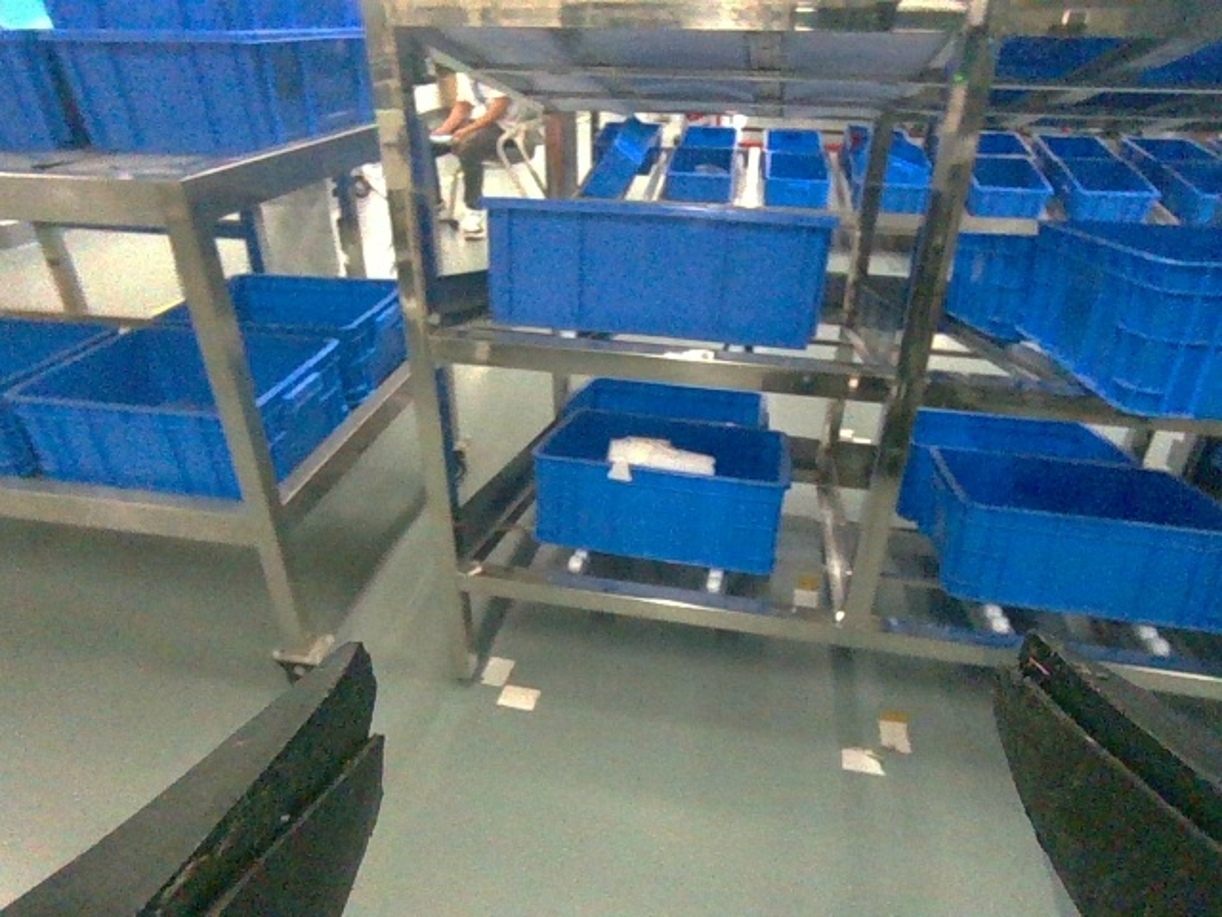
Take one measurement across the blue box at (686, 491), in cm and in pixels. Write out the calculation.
Actual size ≈ 40.6 cm
Edges: (536, 471), (782, 505)
Size in pixels = sqrt((782 - 536)^2 + (505 - 471)^2) = 248 px
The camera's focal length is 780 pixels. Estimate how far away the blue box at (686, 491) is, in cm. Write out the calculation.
Distance from the camera = focal length * actual size / size in pixels = 780 * 40.6 / 248 = 127.7 cm
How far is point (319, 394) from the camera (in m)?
1.36
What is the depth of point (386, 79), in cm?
90.4
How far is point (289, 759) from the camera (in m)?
0.08
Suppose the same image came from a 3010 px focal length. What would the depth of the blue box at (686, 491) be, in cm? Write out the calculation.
Distance from the camera = focal length * actual size / size in pixels = 3010 * 40.6 / 248 = 492.8 cm
